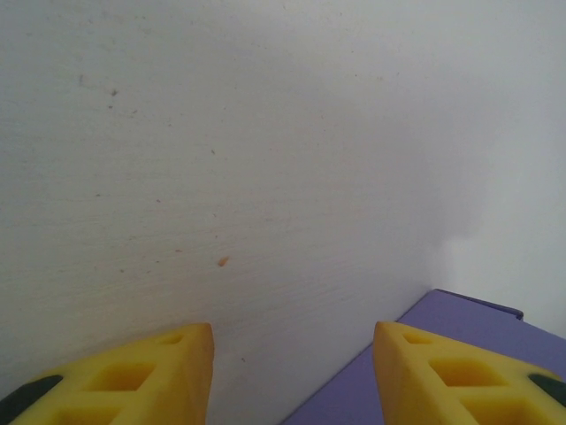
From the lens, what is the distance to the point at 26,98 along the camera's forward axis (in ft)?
0.21

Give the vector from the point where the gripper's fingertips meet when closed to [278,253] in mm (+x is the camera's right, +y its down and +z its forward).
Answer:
(-3, -22, 14)

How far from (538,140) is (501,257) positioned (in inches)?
3.90

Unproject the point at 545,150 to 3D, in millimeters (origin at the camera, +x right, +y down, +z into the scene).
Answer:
(214, -50, 277)

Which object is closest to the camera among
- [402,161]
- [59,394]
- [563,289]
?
[59,394]

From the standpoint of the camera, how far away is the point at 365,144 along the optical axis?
5.04 inches

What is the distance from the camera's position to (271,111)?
9.9cm

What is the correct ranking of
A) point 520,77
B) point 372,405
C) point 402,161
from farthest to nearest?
point 520,77 > point 402,161 > point 372,405

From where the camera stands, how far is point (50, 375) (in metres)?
0.07

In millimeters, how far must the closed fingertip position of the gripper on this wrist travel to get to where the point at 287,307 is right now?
19

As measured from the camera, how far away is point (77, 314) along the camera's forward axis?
7.3 cm

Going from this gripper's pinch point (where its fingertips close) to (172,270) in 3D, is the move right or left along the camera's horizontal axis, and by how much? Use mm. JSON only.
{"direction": "left", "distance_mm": 28}

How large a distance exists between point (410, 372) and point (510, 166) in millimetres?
218

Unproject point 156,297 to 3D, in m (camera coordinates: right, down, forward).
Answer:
(-0.030, 0.021, 0.083)

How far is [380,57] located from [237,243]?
0.290 ft

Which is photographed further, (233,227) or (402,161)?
(402,161)

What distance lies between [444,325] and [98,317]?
128 mm

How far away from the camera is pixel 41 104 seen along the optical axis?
0.07 m

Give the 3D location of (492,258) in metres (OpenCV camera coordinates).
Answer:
(0.140, 0.030, 0.227)

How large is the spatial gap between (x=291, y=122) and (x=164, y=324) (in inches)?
2.60

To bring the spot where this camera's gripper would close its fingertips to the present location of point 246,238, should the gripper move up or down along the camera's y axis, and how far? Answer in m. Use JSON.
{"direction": "up", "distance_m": 0.027}

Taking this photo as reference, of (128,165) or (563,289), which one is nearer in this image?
(128,165)

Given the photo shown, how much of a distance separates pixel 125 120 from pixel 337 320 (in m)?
0.10

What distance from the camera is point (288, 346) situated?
0.375ft

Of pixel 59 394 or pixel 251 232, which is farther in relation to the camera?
pixel 251 232

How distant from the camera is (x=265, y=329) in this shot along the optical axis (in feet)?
0.35

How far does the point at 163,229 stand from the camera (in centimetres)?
8.3
